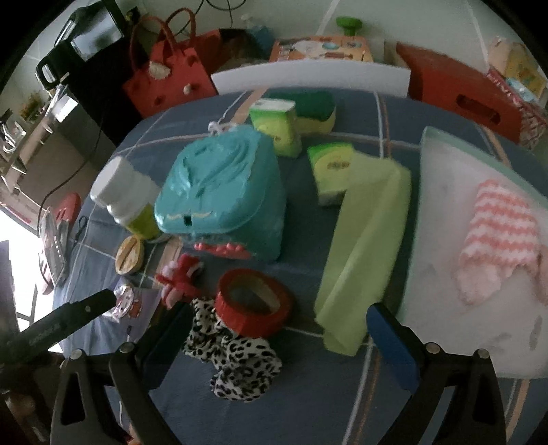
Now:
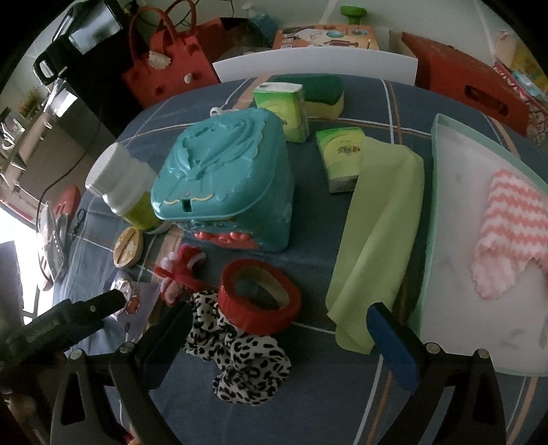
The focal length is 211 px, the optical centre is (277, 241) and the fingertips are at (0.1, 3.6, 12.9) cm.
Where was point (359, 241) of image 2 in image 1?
[345, 252]
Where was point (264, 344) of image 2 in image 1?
[257, 345]
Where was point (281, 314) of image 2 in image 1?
[273, 318]
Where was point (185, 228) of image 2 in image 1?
[185, 240]
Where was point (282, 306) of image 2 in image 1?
[273, 311]
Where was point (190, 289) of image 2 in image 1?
[189, 296]
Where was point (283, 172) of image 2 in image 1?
[274, 190]
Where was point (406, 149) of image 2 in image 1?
[393, 163]
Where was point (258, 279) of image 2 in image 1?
[252, 287]
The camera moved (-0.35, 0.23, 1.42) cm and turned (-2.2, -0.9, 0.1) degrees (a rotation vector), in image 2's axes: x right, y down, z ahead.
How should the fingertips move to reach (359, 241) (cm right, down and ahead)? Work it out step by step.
Same point in image 1: (345, 252)
Lens distortion: too large to triangulate
Depth by eye ~ 14.1 cm
Right of the camera ~ 5.8 cm
Down from the camera ~ 0.0 cm
Offset = (right, down, depth) - fingertips = (5.8, 0.0, 14.1) - (0.1, 3.6, 12.9) = (5.7, -3.6, 1.2) cm
Is that point where the fingertips would close? no
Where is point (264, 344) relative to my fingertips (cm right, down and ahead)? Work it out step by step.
Same point in image 1: (257, 345)
Lens distortion: small
Corrected for the turn = (257, 345) rotated by (2.2, 0.9, -0.1) degrees = (261, 335)
Parallax in y = 335 - 344 = -9 px, too small to triangulate
Depth by eye ~ 11.3 cm
Right of the camera ~ -0.7 cm
Down from the camera ~ 6.0 cm
Offset = (right, down, depth) - fingertips = (-0.7, 6.0, 11.3) - (0.1, 3.6, 12.9) = (-0.8, 2.4, -1.6) cm
Is that point where the fingertips would close? no
